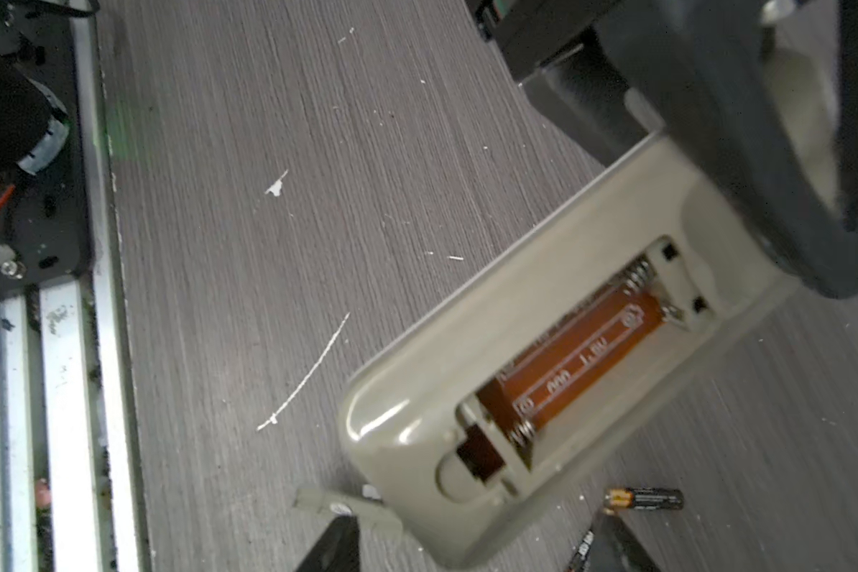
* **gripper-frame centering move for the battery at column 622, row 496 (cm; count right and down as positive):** [8.4, 14.4]
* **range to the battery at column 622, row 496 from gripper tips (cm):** 20.8
